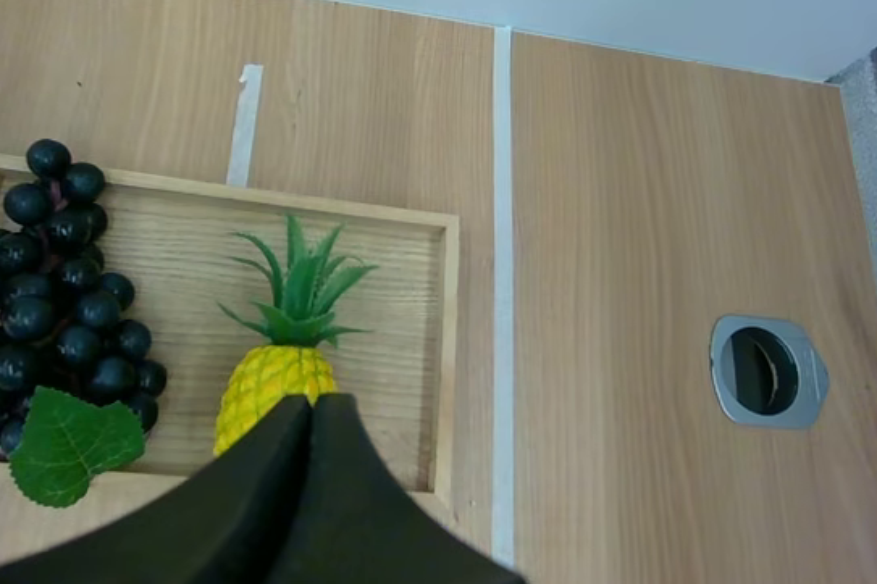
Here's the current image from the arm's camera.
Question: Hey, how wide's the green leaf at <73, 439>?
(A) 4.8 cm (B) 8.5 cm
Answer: (A)

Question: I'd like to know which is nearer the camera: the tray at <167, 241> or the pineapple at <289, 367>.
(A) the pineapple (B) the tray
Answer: (A)

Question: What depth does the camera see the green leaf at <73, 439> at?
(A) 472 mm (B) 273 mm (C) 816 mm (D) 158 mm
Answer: (B)

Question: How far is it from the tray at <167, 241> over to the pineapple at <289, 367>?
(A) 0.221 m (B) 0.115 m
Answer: (B)

